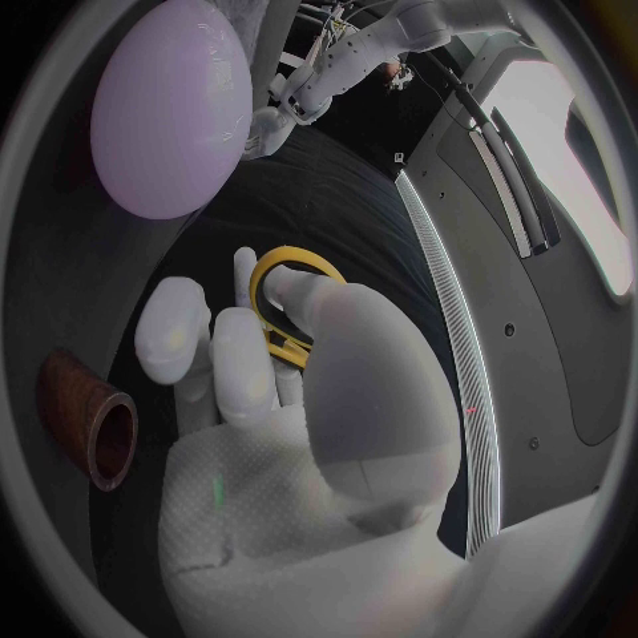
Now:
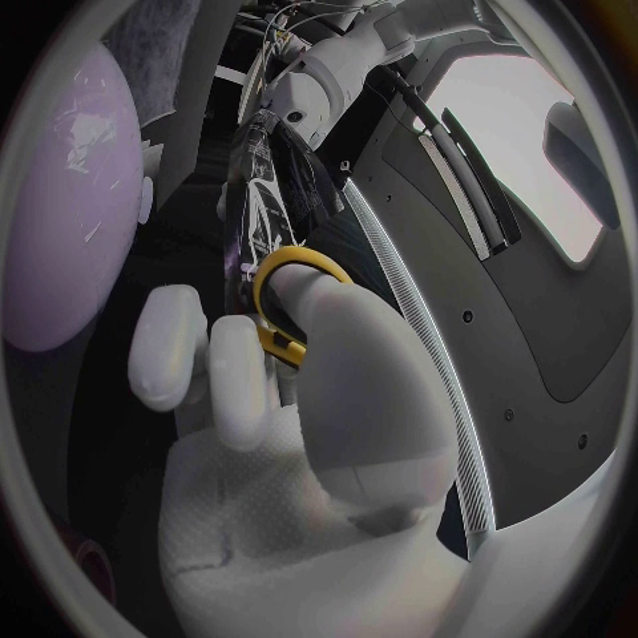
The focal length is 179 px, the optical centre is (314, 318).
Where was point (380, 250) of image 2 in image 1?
[428, 246]
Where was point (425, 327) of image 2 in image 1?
[465, 332]
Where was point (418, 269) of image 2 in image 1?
[464, 271]
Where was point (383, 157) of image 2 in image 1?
[438, 153]
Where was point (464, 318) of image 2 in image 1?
[506, 331]
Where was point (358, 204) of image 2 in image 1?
[409, 197]
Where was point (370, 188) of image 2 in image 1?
[423, 182]
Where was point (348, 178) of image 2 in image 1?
[402, 170]
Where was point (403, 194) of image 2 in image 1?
[456, 193]
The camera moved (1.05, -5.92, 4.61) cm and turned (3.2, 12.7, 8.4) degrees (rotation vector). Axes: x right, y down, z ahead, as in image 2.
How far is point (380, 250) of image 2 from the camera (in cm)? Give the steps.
Same point in image 1: (428, 246)
Lens distortion: too large to triangulate
Estimated depth ≈ 177.3 cm
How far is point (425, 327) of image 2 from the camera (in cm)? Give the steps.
Same point in image 1: (465, 332)
Lens distortion: too large to triangulate
Estimated depth ≈ 128.3 cm
